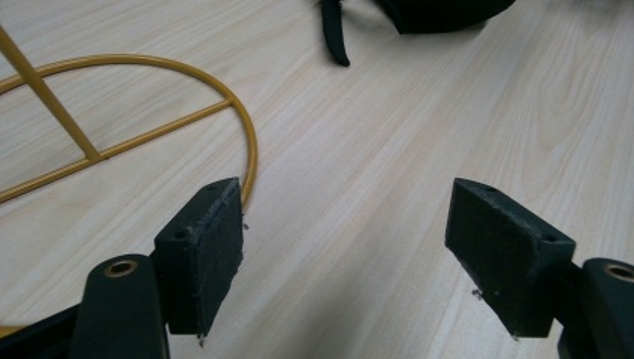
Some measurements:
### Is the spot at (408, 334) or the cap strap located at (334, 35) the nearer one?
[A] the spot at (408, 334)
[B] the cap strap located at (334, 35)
A

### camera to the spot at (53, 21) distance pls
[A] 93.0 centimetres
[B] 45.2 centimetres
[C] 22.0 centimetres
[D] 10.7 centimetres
C

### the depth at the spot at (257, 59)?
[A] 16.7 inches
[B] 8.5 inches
B

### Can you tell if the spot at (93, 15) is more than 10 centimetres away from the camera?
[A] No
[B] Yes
B

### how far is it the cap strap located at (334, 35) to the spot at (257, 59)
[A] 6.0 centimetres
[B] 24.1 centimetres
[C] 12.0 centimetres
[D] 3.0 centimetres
A

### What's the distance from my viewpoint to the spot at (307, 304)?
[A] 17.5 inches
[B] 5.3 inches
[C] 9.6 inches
B

